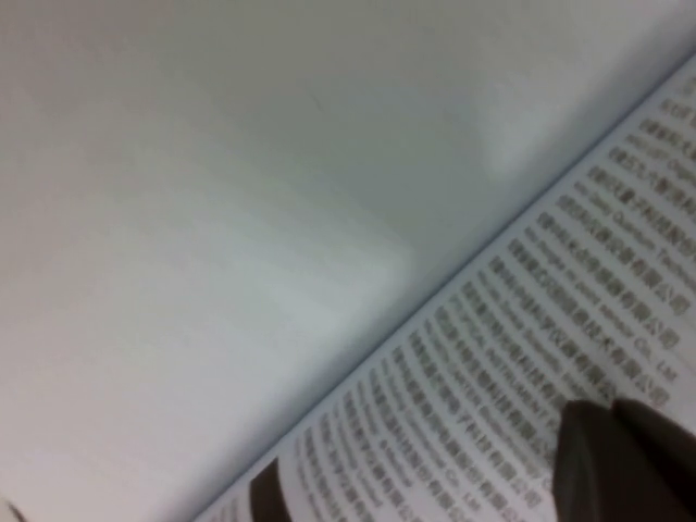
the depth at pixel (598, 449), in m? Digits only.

0.098

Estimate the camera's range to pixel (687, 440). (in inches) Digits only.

3.9

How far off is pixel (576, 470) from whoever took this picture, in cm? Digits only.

10.5

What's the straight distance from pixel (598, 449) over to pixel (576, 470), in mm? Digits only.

9

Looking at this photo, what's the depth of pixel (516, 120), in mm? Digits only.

181

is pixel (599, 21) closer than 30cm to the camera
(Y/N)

Y.

